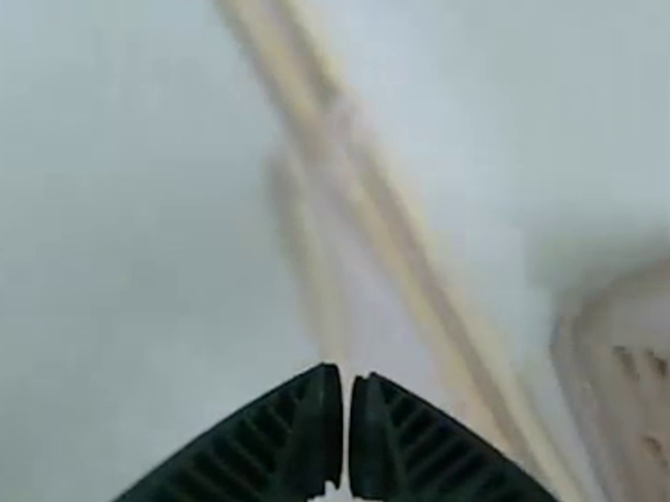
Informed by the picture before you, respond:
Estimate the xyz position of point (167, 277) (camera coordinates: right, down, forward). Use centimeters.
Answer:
(-3.5, 0.6, 17.2)

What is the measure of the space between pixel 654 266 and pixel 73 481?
0.426ft

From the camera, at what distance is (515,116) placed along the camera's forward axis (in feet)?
0.575

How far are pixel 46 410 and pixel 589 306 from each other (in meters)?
0.115

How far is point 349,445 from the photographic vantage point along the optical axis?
0.134 metres

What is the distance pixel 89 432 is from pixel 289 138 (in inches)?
2.90

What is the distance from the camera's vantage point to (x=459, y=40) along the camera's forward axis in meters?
0.177

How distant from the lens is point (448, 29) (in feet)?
0.581

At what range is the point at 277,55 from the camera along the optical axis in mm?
177

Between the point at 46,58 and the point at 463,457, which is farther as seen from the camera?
the point at 46,58

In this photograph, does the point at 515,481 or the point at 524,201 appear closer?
the point at 515,481

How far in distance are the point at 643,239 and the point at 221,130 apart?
9.3cm

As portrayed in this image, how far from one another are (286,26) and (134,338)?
73 mm

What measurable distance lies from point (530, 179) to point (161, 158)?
0.256 feet

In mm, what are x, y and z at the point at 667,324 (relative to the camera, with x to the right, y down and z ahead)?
(57, 13, 136)

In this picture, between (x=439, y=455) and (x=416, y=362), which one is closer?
(x=439, y=455)

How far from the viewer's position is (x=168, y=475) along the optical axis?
10.6 cm

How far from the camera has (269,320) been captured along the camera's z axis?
171 millimetres

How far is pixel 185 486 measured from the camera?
0.104 m

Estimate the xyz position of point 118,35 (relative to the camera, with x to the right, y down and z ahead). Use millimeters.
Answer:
(-45, -45, 177)

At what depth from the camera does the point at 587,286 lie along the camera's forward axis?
172 millimetres
